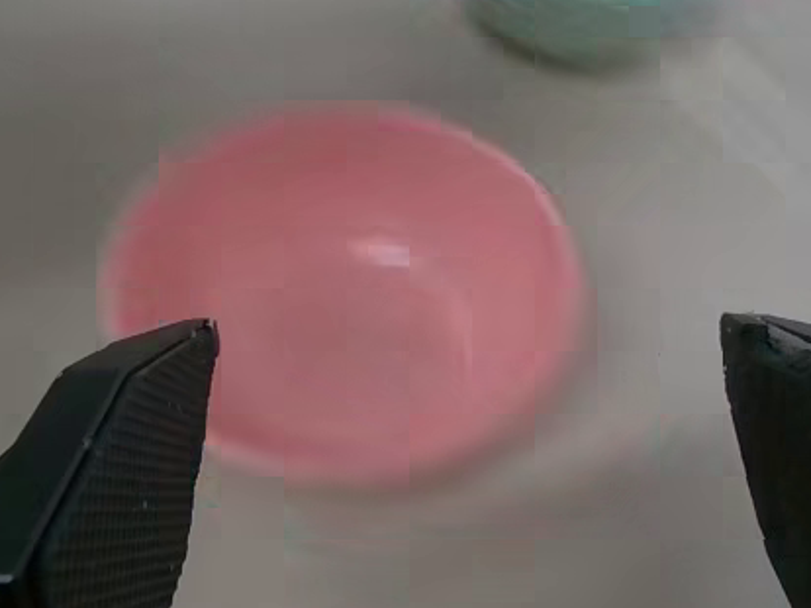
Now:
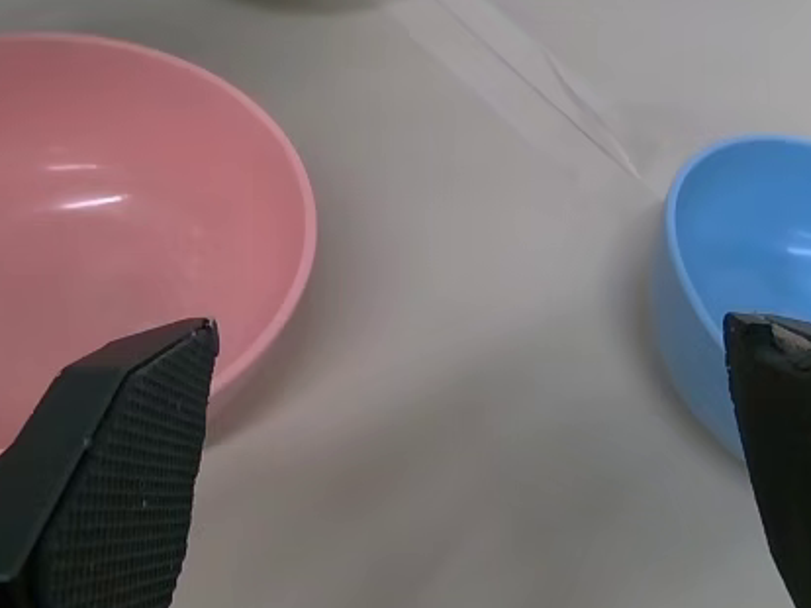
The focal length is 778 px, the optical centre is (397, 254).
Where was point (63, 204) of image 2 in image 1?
[364, 263]
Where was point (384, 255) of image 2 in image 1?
[641, 332]
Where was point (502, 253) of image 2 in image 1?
hidden
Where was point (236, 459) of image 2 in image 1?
[493, 509]
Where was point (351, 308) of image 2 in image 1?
[606, 380]
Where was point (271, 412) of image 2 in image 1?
[527, 470]
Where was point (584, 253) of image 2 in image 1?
out of view
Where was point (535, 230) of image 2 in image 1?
[798, 318]
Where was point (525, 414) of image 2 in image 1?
hidden
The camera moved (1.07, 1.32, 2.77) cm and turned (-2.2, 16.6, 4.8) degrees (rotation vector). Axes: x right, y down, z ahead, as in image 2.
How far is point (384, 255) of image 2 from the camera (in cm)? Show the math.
Same point in image 1: (641, 332)
Lens distortion: small
Corrected for the turn = (641, 332) rotated by (2.2, -16.6, -4.8) degrees = (412, 288)
Shift in y = 288 - 255 = 33 px
Pixels from centre = 288 - 254 = 34 px
Depth = (focal length × move down - pixels from centre × move ahead) / shift = (778 × 1.32 - 34 × 2.77) / 33 = (1026.96 - 94.18) / 33 = 932.78 / 33 = 28.3 cm
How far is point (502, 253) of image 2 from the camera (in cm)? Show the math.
Same point in image 1: hidden, so can't triangulate
Estimated depth ≈ 29.3 cm
